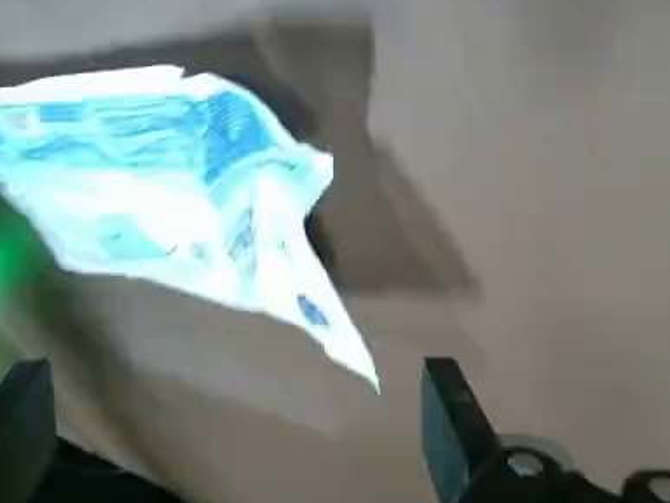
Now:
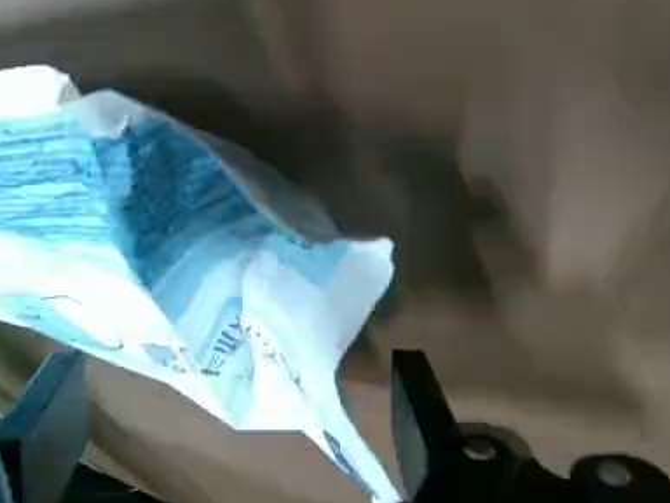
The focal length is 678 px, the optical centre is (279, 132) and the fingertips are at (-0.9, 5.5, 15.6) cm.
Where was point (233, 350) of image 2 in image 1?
[240, 244]
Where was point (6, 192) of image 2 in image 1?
[127, 139]
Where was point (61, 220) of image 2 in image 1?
[158, 155]
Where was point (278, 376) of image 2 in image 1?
[271, 256]
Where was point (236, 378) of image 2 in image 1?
[245, 268]
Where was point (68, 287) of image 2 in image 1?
[149, 205]
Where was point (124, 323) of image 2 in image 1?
[182, 228]
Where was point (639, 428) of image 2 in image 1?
[476, 305]
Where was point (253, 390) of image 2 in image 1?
[250, 277]
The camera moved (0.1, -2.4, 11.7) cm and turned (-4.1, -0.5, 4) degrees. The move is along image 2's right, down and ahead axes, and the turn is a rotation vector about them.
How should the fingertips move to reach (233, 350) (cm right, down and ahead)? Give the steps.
Match in image 1: (240, 244)
Lens distortion: small
With the camera's turn undone = (240, 244) rotated by (4.1, 0.5, -4) degrees = (252, 197)
Shift in y = 197 - 350 = -153 px
Pixels from centre = 197 - 132 = 65 px
Depth = (focal length * move down - pixels from centre * move ahead) / shift = (678 * (-2.4) - 65 * 11.7) / (-153) = (-1627.2 - 760.5) / (-153) = -2387.7 / (-153) = 15.6 cm
Right of the camera = (x - centre x) * depth / focal length = (233 - 279) * 15.6 / 678 = -1.1 cm
Down from the camera = (y - centre y) * depth / focal length = (350 - 132) * 15.6 / 678 = 5.0 cm
Offset = (right, down, depth) - fingertips = (-1.1, 5.0, 15.6) - (-0.9, 5.5, 15.6) = (-0.2, -0.5, 0.0) cm
If I closed now, would that point be between the fingertips? yes
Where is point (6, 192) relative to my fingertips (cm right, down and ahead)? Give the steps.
Match in image 1: (127, 139)
Lens distortion: small
With the camera's turn undone = (127, 139) rotated by (4.1, 0.5, -4) degrees = (132, 101)
Shift in x = 132 - 6 = 126 px
Pixels from centre = 132 - 279 = -147 px
Depth = (focal length * move right - pixels from centre * move ahead) / shift = (678 * 0.1 - (-147) * 11.7) / 126 = (67.8 - (-1719.9)) / 126 = 1787.7 / 126 = 14.2 cm
Right of the camera = (x - centre x) * depth / focal length = (6 - 279) * 14.2 / 678 = -5.7 cm
Down from the camera = (y - centre y) * depth / focal length = (192 - 132) * 14.2 / 678 = 1.3 cm
Offset = (right, down, depth) - fingertips = (-5.7, 1.3, 14.2) - (-0.9, 5.5, 15.6) = (-4.8, -4.2, -1.4) cm
If I closed now, would that point be between the fingertips? no
